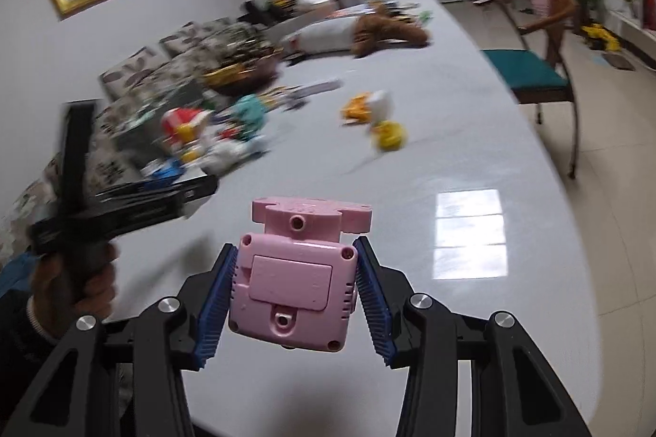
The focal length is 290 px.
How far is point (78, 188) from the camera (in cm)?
16.3
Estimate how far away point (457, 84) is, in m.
0.362
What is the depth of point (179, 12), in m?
2.220
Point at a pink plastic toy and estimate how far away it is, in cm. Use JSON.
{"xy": [294, 294], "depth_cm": 9.5}
